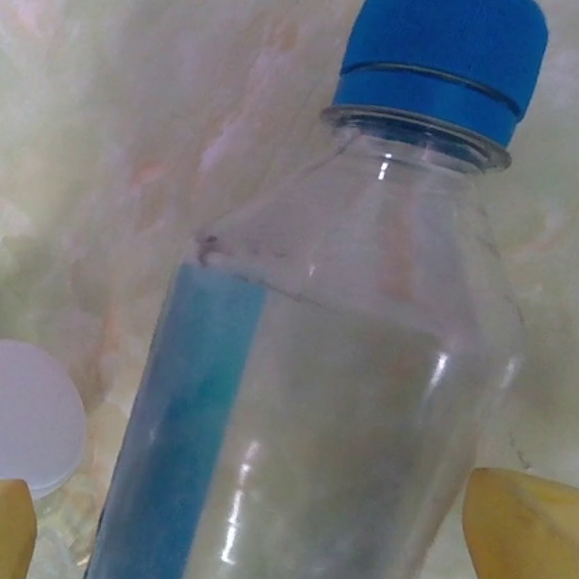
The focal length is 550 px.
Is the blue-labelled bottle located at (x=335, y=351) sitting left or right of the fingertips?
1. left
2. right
2.
